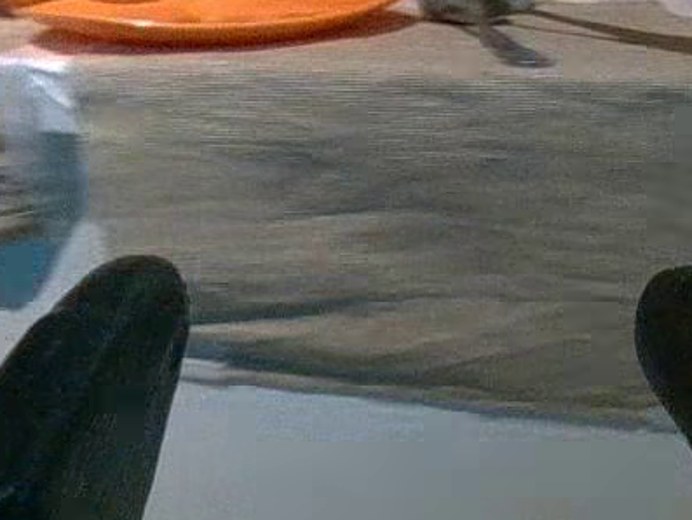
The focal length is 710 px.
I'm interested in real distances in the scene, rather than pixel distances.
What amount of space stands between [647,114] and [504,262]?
0.092m

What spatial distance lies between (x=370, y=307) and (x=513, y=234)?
0.083m

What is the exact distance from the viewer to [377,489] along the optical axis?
440 millimetres

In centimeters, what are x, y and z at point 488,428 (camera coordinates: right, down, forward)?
(8.1, 9.4, 39.6)

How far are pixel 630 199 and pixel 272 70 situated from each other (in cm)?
16.9

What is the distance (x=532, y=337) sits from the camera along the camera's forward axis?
35.1cm

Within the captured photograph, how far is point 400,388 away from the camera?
39.1 cm

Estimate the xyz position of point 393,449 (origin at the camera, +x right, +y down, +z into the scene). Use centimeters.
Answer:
(2.8, 11.2, 42.1)

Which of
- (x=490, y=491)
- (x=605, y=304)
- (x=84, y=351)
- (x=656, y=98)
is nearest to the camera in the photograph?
(x=84, y=351)

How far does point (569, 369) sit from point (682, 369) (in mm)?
278

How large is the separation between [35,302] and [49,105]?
141 mm

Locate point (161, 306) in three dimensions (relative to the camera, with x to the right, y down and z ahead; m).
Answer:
(-0.023, 0.006, 0.090)

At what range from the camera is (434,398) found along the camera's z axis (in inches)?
15.43

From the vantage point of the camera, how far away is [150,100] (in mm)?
331

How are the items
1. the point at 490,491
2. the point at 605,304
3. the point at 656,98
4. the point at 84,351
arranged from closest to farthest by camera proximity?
1. the point at 84,351
2. the point at 656,98
3. the point at 605,304
4. the point at 490,491

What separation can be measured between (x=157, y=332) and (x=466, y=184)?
246mm

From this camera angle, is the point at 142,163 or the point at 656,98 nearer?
the point at 656,98

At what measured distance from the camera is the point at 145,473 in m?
0.084

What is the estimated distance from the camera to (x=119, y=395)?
2.89 inches

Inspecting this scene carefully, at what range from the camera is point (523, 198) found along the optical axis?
0.315 meters

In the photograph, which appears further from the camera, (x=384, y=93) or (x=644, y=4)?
(x=644, y=4)

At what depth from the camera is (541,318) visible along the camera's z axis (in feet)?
1.126

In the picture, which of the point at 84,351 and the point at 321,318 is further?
the point at 321,318
